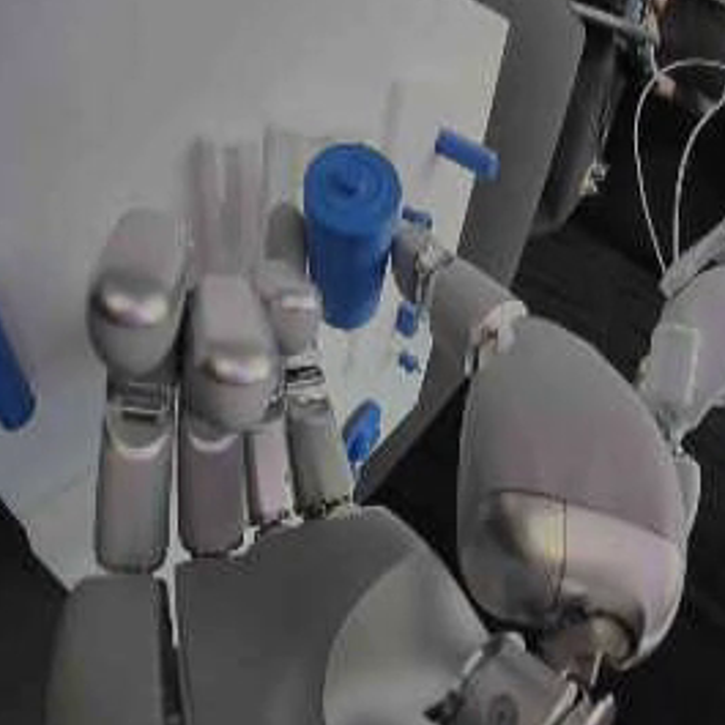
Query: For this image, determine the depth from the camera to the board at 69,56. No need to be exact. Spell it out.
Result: seven centimetres
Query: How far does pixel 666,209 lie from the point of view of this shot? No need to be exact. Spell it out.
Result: two hundred sixteen centimetres
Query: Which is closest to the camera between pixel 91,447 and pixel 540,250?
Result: pixel 91,447
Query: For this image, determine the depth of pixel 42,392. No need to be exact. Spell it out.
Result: eleven centimetres
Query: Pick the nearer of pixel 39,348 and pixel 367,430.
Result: pixel 39,348
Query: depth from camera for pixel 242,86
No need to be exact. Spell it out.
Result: eleven centimetres
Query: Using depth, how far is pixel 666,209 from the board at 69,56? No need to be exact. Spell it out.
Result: three hundred thirty-two centimetres
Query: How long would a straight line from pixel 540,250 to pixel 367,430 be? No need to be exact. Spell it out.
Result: two hundred twenty-two centimetres
